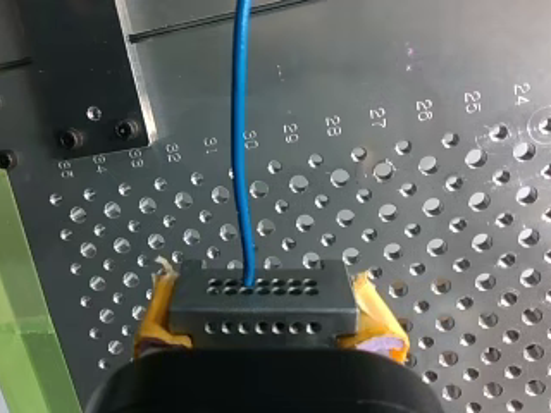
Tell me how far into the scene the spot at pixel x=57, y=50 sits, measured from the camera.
24.9 centimeters.
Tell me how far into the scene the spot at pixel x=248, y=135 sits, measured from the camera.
24.9 centimeters.
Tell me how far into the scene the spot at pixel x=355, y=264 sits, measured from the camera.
25.9 centimeters.
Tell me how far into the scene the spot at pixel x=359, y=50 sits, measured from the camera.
23.2 centimeters.
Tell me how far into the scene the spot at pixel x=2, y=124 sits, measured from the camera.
26.6 centimeters.
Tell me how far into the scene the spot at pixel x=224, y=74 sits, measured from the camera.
24.3 centimeters.
